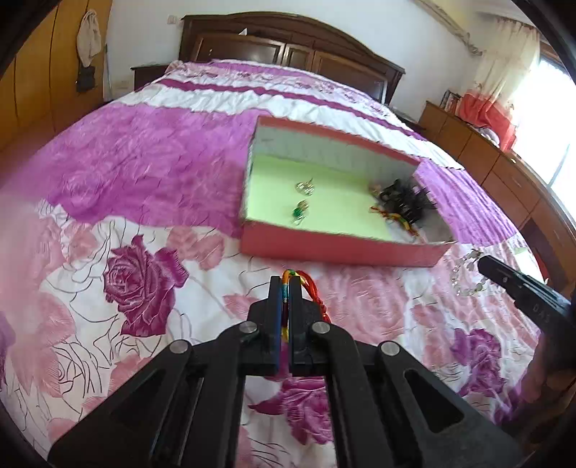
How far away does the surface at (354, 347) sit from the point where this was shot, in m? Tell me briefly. Close to 0.064 m.
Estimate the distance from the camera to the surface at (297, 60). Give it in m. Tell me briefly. 1.432 m or so.
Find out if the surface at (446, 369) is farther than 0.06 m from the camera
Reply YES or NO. YES
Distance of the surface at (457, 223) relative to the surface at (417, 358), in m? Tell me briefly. Roughly 0.328 m in a straight line.
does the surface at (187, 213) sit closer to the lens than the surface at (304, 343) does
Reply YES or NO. NO
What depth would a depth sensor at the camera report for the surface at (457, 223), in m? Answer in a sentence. The surface at (457, 223) sits about 0.354 m away.
